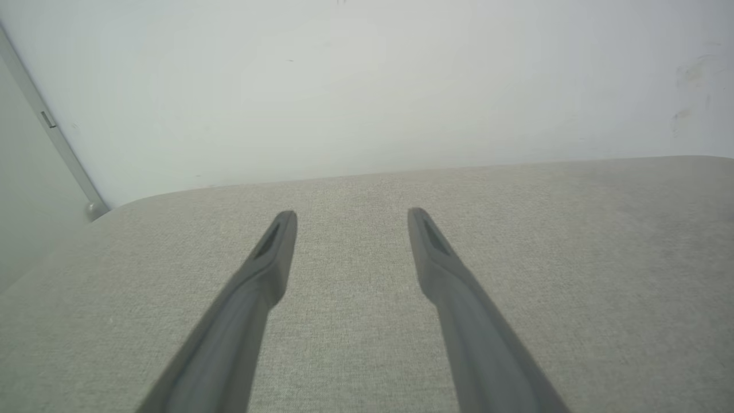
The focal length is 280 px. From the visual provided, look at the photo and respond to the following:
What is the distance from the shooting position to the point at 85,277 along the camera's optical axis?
0.282 meters

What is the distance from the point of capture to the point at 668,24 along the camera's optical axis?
50.4 cm

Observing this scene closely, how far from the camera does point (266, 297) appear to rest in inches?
3.10

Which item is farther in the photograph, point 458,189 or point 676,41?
point 676,41

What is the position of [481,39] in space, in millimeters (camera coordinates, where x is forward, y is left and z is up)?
(522, -214, 294)

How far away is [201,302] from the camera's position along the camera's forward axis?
0.783 ft

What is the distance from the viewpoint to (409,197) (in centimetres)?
36.5

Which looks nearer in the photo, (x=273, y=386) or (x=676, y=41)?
(x=273, y=386)

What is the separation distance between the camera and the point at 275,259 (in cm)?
8.2

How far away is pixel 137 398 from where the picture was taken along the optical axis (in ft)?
0.576

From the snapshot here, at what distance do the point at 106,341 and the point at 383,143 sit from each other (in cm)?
53.7

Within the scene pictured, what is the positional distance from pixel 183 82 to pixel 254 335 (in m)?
0.652

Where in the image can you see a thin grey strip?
(51, 128)

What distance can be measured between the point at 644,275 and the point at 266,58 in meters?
0.624

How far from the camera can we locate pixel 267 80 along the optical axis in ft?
1.825

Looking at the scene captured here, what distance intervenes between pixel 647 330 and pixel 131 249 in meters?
0.494

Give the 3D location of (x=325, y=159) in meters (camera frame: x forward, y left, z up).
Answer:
(0.647, 0.095, 0.084)

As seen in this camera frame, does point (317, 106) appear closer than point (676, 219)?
No
